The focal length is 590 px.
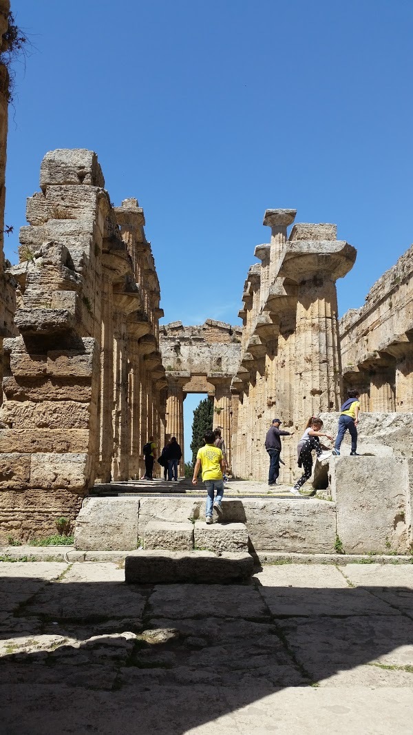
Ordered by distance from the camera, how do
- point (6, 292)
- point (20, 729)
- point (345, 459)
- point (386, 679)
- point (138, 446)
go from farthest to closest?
1. point (138, 446)
2. point (6, 292)
3. point (345, 459)
4. point (386, 679)
5. point (20, 729)

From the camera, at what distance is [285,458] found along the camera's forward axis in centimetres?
1623

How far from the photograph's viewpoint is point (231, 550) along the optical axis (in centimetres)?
655

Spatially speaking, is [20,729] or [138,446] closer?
[20,729]

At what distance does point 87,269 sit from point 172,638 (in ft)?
24.8

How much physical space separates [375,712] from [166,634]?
1719 mm

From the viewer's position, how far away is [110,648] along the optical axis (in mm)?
3951

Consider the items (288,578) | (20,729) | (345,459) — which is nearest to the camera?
(20,729)

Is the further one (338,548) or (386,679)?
(338,548)

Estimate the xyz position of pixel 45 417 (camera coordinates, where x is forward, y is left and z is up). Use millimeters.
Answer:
(8438, 2325, -724)

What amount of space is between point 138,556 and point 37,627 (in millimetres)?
1678

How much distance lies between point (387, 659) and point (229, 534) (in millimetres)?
2900

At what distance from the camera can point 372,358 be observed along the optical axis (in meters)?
22.9

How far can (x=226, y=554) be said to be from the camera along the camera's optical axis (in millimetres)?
6391

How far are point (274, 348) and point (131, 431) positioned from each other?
567cm

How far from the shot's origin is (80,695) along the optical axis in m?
3.18

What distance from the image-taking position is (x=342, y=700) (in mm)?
3189

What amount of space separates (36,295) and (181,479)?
56.6ft

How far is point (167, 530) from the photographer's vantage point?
6715mm

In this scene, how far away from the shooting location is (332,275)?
583 inches

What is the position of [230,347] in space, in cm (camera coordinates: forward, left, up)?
(3319, -138, 113)

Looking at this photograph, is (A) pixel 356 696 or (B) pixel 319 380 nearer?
(A) pixel 356 696

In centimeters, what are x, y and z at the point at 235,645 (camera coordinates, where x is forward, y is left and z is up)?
(411, -20, -195)
